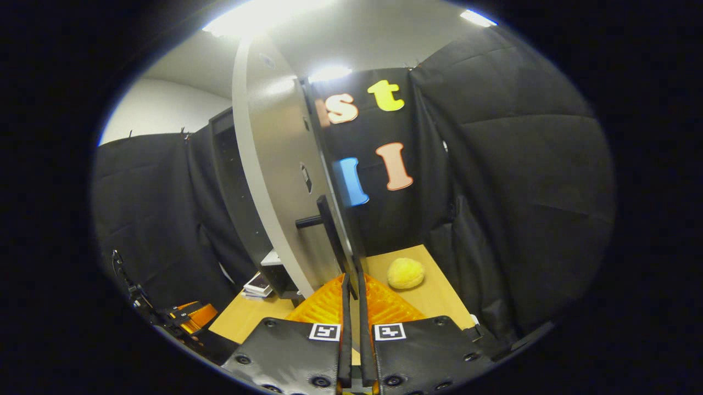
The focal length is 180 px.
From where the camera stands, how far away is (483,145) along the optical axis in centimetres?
58.5

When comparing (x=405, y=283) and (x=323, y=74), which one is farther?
(x=323, y=74)

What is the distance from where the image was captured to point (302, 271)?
122mm

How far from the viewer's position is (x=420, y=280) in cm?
63.5

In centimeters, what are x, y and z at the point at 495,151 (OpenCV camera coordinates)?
(60.5, -24.0, 53.1)

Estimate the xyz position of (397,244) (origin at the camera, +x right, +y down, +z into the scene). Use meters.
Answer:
(0.287, 0.316, 1.071)

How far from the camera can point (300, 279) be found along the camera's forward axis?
12.3cm

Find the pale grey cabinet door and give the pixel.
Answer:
[269, 137]

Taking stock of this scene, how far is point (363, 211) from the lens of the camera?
101.3cm

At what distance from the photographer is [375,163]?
0.976 m

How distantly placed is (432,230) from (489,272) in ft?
1.632

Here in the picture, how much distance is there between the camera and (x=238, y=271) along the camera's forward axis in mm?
890

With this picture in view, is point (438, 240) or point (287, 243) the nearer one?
point (287, 243)

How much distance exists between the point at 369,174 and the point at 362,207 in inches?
8.46

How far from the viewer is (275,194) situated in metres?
0.116

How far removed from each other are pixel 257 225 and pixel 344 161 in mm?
640

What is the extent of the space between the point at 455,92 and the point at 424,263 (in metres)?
0.996

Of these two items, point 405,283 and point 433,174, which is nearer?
point 405,283
